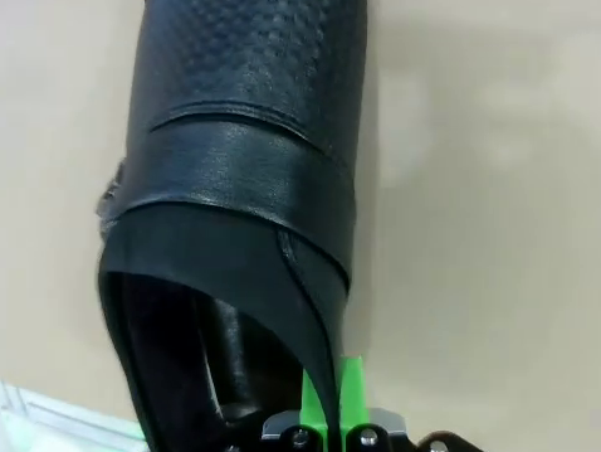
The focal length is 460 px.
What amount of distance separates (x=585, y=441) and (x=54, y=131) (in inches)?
12.93

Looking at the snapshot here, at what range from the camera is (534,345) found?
18.7 centimetres

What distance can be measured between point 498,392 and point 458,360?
29 mm

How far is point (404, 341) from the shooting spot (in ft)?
0.660

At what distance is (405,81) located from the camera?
0.555 ft

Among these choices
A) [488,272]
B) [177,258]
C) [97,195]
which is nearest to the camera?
[177,258]

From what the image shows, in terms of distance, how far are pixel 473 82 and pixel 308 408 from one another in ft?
0.437

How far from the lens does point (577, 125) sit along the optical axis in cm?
15.7

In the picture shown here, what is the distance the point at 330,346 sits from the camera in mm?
108

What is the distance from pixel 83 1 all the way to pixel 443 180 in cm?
18.7

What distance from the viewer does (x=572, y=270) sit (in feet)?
0.571

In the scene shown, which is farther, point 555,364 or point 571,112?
point 555,364

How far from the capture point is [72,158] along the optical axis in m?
0.211

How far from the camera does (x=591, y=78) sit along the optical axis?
5.92 inches

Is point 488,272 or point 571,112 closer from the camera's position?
point 571,112

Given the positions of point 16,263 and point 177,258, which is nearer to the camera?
point 177,258

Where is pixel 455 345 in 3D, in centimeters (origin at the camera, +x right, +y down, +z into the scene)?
(7.1, 5.4, 19.6)

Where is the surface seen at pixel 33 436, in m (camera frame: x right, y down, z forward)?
(-0.352, 0.264, 0.476)

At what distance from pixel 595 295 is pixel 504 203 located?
64 millimetres

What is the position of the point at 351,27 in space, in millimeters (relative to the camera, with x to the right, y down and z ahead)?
(14, -58, 123)

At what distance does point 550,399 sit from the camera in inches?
7.60

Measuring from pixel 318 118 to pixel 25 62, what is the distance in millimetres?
186

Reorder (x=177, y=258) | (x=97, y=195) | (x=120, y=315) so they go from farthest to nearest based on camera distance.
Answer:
1. (x=97, y=195)
2. (x=120, y=315)
3. (x=177, y=258)
